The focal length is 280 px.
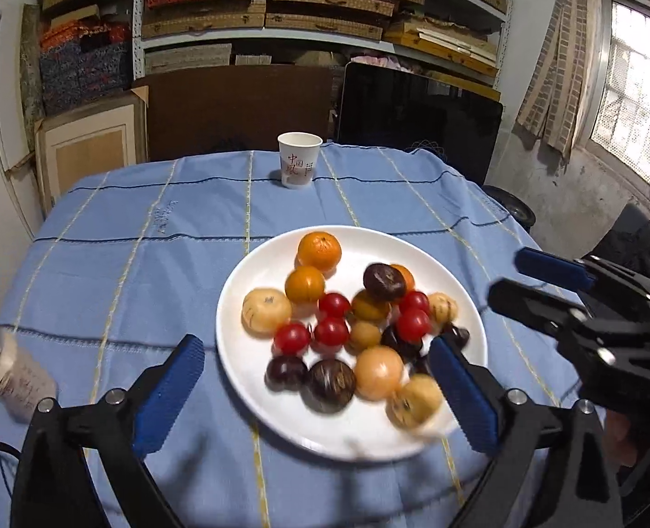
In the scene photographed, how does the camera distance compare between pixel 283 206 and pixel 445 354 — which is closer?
pixel 445 354

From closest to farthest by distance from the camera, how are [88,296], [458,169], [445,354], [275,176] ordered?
[445,354]
[88,296]
[275,176]
[458,169]

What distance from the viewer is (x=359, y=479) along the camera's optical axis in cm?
17.1

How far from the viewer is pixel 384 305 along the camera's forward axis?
0.252 meters

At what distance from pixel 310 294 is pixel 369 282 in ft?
0.183

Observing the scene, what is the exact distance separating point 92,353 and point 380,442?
278 mm

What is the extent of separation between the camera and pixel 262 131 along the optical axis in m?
1.141

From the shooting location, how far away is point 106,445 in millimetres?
44

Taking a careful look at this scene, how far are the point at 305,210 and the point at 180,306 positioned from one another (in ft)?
0.780

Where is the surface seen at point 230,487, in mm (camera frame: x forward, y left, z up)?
(152, 68, -166)

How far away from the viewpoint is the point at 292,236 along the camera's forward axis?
315mm

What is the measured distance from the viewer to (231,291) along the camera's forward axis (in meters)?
0.247

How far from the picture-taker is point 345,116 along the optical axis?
3.751 feet

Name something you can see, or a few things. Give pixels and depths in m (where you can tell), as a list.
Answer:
- black screen [417,114]: 1.184 m
- white plate [237,288]: 0.254 m
- lidded jar [8,371]
- paper cup [299,160]: 0.426 m

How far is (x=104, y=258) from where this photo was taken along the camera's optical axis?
0.290 meters

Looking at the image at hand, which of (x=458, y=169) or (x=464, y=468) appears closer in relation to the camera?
(x=464, y=468)

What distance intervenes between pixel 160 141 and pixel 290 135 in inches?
36.45

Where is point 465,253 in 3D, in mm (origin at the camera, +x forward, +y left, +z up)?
(374, -204, 14)
